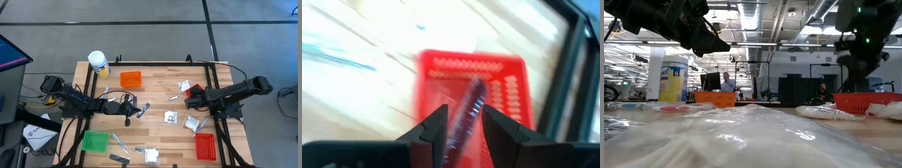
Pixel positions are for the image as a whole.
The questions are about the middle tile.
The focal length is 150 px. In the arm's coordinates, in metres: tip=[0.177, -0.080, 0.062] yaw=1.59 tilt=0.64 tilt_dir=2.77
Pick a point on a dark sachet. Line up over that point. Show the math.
Dark sachet: at (475, 95)
Going straight down, the gripper lands at: (442, 114)
Error right in the picture ~ 0.034 m
Error up in the picture ~ 0.021 m
Picture right, in the arm's axes = (cos(yaw), sin(yaw)) = (cos(1.59), sin(1.59)) = (-0.019, 1.000)
Picture up, in the arm's axes = (-sin(yaw), cos(yaw)) = (-1.000, -0.019)
Move = error right * picture right + error up * picture up = 0.034 * (-0.019, 1.000) + 0.021 * (-1.000, -0.019) = (-0.022, 0.034) m
Target = tip + move = (0.177, -0.080) + (-0.022, 0.034) = (0.155, -0.046) m
Length of the move = sqrt((-0.022)**2 + 0.034**2) = 0.040 m
Lined up to begin with (within 0.02 m)? 0.040 >= 0.02, so no
